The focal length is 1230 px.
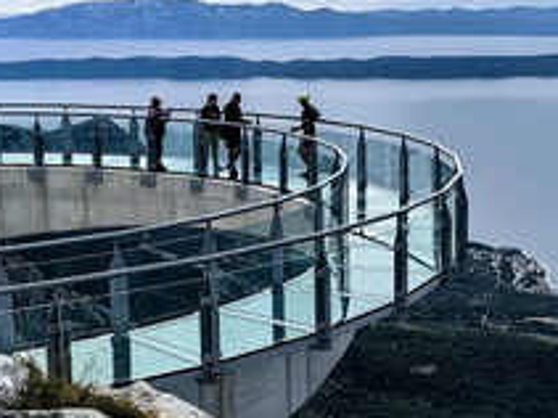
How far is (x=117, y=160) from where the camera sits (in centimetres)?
2214

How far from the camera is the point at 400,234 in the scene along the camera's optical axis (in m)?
12.6

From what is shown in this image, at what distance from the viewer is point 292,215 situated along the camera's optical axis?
13563 mm

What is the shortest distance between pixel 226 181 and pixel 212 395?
972 cm

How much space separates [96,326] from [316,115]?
9748mm

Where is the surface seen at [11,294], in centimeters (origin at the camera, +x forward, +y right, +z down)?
(923, -199, 64)

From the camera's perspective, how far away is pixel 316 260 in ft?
37.4

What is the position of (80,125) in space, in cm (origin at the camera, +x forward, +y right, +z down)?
(2235, -359, -151)

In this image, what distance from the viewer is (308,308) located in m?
11.5

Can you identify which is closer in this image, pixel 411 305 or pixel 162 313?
pixel 162 313

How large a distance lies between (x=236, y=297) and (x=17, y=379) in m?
3.97

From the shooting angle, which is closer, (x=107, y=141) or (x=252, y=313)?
(x=252, y=313)

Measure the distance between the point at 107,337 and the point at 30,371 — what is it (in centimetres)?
296

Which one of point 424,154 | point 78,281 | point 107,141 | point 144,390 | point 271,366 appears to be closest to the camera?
point 144,390

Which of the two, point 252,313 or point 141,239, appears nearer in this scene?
point 252,313

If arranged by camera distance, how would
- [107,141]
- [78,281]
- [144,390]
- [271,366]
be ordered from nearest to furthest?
[144,390] < [78,281] < [271,366] < [107,141]

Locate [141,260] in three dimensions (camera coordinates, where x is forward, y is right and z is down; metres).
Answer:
(11.07, -1.23, 0.46)

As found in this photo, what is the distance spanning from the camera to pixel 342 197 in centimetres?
1579

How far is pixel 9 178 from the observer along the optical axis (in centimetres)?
2261

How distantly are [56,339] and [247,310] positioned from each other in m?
1.90

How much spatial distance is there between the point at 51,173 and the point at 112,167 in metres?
1.21

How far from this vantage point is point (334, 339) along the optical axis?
40.7 feet

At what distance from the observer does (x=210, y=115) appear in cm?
2095
